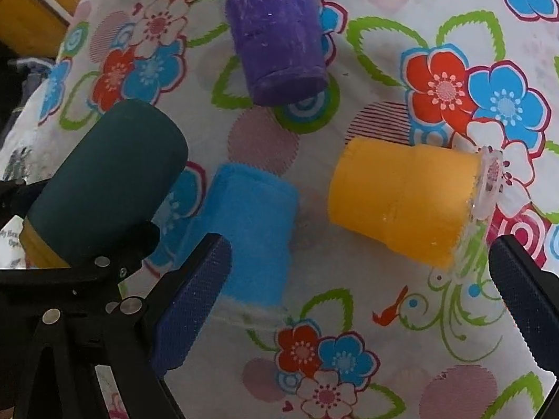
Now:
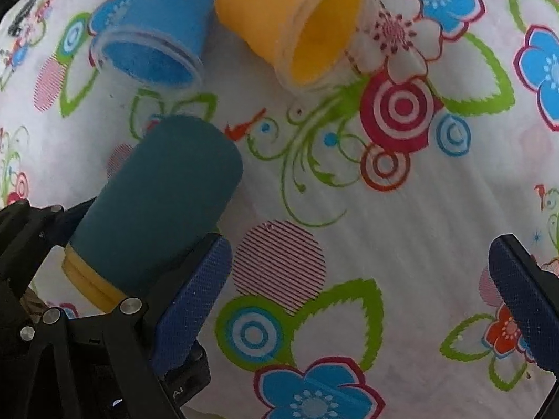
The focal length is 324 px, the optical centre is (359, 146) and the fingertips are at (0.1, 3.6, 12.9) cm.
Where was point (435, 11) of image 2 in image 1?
[515, 129]
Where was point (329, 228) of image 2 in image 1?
[492, 355]
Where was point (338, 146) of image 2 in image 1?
[481, 293]
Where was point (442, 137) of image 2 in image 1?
[556, 249]
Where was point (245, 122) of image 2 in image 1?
[391, 305]
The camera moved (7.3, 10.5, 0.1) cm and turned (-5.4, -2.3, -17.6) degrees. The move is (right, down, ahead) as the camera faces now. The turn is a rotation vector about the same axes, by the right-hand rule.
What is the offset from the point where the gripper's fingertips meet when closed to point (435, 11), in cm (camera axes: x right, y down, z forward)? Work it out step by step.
Match in image 1: (515, 129)
Lens distortion: too large to triangulate
Depth by eye ≈ 22.0 cm
Right of the camera ≈ 5.6 cm
Down from the camera ≈ -10.0 cm
From the fingertips = (right, down, depth) - fingertips = (5.6, -10.0, 22.0) - (0.1, 3.6, 12.9) = (5.5, -13.6, 9.1) cm
Is that point where the fingertips would close? no
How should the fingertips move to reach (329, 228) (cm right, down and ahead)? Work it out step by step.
Match in image 1: (492, 355)
Lens distortion: too large to triangulate
Depth by eye ≈ 19.2 cm
Right of the camera = (x - centre x) * depth / focal length = (329 - 359) * 19.2 / 324 = -1.8 cm
Down from the camera = (y - centre y) * depth / focal length = (228 - 146) * 19.2 / 324 = 4.9 cm
From the fingertips = (right, down, depth) - fingertips = (-1.8, 4.9, 19.2) - (0.1, 3.6, 12.9) = (-1.9, 1.3, 6.3) cm
Is that point where the fingertips would close? no
